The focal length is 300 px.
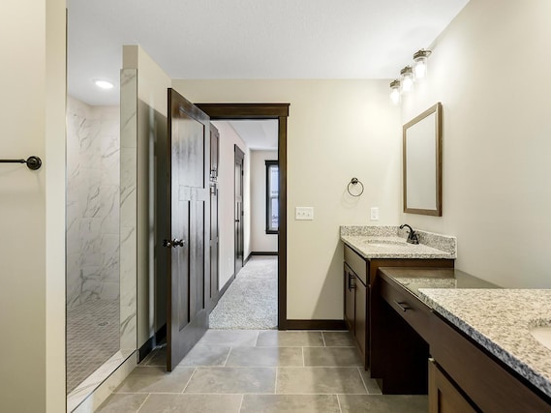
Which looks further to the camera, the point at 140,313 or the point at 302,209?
the point at 302,209

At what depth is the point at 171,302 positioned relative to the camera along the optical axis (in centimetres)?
216

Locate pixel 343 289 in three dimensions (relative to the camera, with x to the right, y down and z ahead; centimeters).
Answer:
(66, 80, 286)

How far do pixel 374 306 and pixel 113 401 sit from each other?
5.66ft

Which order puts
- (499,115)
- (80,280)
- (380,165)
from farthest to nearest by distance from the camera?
(80,280) > (380,165) > (499,115)

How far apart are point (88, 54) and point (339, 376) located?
3.17 m

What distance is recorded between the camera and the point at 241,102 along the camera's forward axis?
2.92 meters

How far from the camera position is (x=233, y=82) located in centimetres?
292

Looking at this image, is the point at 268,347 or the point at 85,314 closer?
the point at 268,347

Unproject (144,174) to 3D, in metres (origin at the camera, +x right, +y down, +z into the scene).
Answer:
(-1.03, -0.25, 2.36)

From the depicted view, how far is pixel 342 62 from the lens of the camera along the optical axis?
2546mm

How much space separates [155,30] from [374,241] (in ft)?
7.78

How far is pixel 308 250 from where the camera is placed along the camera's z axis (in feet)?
9.49

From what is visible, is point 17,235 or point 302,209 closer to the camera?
point 17,235

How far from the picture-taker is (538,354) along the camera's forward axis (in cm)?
65

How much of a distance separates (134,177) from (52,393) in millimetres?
1380

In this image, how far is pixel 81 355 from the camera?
226 centimetres

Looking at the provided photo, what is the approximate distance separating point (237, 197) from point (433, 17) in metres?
3.84

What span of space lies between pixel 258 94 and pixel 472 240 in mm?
2197

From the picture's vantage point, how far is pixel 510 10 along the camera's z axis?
145 cm

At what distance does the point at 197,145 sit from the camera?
8.59 feet

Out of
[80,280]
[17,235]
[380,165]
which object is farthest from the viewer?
[80,280]

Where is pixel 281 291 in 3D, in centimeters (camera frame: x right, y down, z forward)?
(6, 82, 288)
